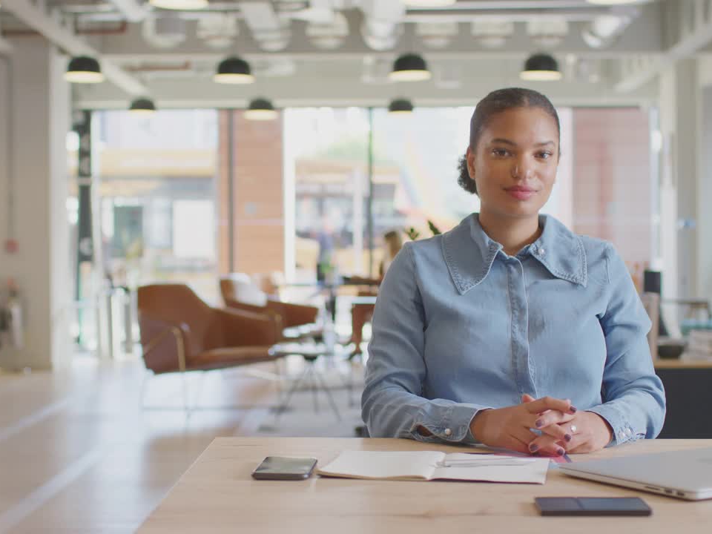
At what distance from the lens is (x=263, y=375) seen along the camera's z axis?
9.43m

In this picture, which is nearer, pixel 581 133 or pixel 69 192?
pixel 69 192

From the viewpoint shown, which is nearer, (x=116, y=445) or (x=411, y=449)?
(x=411, y=449)

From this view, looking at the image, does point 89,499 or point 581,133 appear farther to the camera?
point 581,133

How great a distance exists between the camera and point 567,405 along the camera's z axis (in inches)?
59.0

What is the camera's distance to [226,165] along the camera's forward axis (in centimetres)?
1292

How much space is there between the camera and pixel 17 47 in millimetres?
9717

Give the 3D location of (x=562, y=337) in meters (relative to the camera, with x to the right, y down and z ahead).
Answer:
(0.37, 0.13, 1.75)

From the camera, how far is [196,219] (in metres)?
13.0

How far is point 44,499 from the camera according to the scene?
4.44 meters

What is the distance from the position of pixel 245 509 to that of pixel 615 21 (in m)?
8.94

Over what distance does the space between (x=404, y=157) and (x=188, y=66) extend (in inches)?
129

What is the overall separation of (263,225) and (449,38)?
409 cm

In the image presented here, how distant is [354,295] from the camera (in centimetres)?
1215

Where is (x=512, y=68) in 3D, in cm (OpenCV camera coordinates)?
(195, -248, 1220)

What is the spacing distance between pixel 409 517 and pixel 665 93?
441 inches

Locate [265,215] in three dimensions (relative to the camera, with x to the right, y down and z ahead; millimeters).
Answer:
(-1212, -693, 13009)

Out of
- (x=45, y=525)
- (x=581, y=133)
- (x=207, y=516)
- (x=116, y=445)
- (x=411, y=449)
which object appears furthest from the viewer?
(x=581, y=133)

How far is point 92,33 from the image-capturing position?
9785 mm

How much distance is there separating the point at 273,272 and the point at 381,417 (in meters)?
11.2

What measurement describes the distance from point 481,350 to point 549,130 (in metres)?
0.41

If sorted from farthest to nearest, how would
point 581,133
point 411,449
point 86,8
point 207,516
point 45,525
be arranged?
point 581,133
point 86,8
point 45,525
point 411,449
point 207,516

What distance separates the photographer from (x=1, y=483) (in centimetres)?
478
